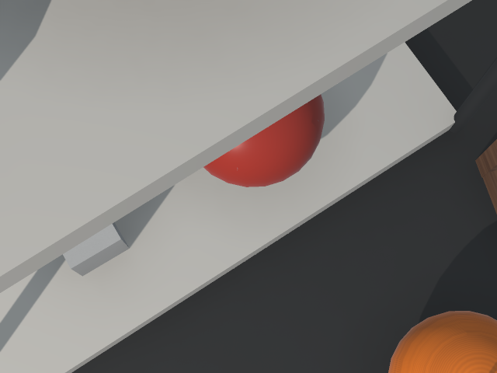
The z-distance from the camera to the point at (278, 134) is forty-three centimetres.
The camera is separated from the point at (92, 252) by forty-five centimetres.
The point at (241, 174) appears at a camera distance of forty-four centimetres.
